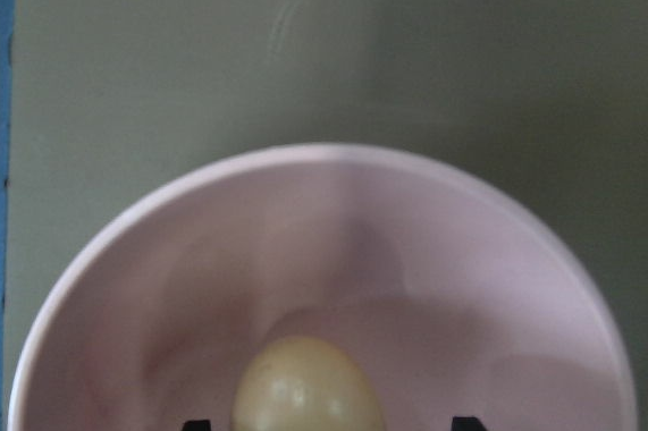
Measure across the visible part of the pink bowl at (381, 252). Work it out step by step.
True size ≈ 12.2 cm
Edges: (30, 334), (617, 334)
Apparent size = 617 - 30 = 587 px
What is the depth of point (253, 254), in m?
0.148
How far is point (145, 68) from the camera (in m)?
0.155
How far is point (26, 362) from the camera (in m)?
0.110
